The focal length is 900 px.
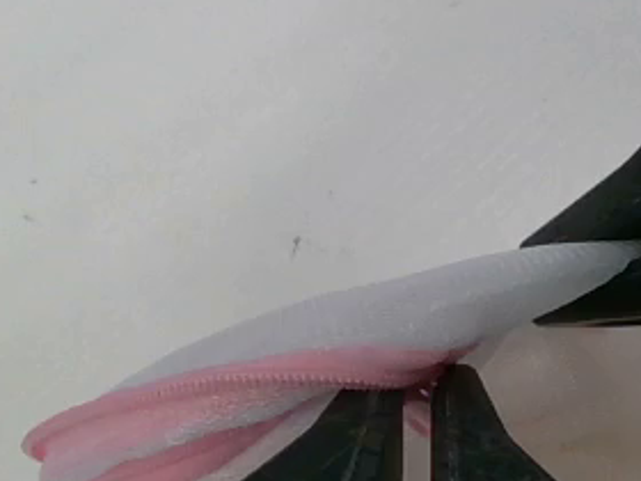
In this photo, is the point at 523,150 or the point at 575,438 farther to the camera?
the point at 523,150

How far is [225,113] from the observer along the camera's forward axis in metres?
0.35

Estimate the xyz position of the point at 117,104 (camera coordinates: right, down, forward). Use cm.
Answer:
(-7.6, -5.1, 35.7)

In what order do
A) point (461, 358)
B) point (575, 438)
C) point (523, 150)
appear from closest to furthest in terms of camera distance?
point (461, 358), point (575, 438), point (523, 150)

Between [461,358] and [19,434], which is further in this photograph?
[19,434]

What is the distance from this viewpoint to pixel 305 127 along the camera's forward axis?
1.139 feet

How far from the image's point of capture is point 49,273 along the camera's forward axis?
13.33 inches

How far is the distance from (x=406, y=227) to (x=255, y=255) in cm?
5.6

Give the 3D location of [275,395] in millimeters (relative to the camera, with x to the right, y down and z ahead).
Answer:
(-8, 27, 161)

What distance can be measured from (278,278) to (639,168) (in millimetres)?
207

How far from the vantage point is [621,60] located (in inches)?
13.52

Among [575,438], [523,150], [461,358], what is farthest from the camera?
[523,150]

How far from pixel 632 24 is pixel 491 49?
2.31 inches

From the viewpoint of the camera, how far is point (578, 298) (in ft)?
0.52

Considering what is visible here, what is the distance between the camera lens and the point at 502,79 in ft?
1.14

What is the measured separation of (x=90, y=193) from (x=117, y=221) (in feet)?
0.05

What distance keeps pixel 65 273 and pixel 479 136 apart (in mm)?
160

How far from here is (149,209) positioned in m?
0.34

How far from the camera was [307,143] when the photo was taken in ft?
1.13

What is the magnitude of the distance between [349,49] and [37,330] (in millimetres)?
156

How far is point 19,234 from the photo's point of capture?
0.34m

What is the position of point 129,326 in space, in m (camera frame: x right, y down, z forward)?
(-0.067, 0.031, 0.330)
